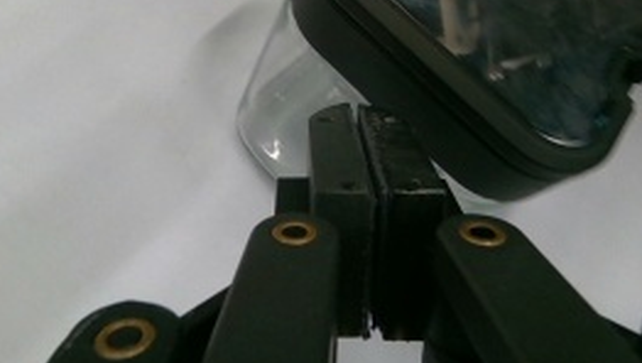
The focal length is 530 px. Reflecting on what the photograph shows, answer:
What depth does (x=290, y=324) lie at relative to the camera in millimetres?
59

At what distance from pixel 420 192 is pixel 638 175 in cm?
19.3

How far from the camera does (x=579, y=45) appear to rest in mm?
112

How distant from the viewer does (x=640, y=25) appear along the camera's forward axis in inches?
4.63

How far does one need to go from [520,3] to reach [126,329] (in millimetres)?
98

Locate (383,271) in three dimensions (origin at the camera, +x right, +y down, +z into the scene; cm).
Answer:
(0.9, 1.4, 8.3)

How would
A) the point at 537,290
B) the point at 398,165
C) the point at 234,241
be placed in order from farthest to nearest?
the point at 234,241
the point at 398,165
the point at 537,290

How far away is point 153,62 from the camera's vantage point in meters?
0.172

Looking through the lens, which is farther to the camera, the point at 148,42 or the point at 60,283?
the point at 148,42

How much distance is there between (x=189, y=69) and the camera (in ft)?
0.577

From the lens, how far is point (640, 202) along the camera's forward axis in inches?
8.85

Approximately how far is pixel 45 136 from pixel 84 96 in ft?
0.056

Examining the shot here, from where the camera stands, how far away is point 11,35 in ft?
0.523

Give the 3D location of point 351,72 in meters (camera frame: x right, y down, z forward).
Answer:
(0.005, -0.020, 0.095)

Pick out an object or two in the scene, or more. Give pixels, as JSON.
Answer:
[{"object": "glass wall", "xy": [290, 82]}]

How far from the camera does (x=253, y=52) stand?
188mm

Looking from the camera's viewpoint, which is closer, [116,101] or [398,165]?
[398,165]
